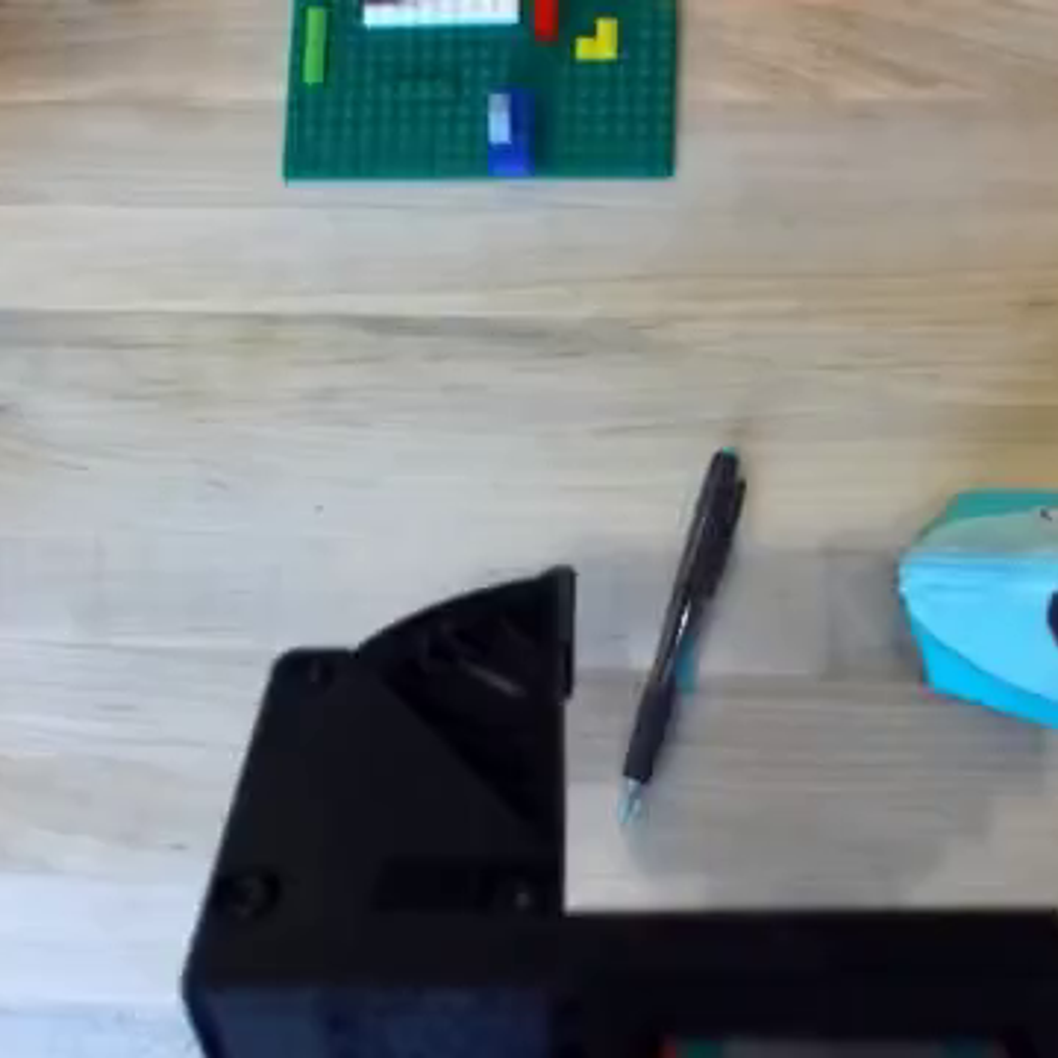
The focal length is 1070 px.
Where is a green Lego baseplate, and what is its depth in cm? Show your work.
Location: (480, 86)
Edges: (286, 91), (677, 91)
Size in the image = 677 - 286 = 391 px
Real size ≈ 16.2 cm
Distance = focal length · real size / size in the image = 1070 · 16.2 / 391 = 44.3 cm
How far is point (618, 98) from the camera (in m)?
0.432
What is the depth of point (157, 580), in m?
0.426
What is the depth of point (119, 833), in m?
0.414
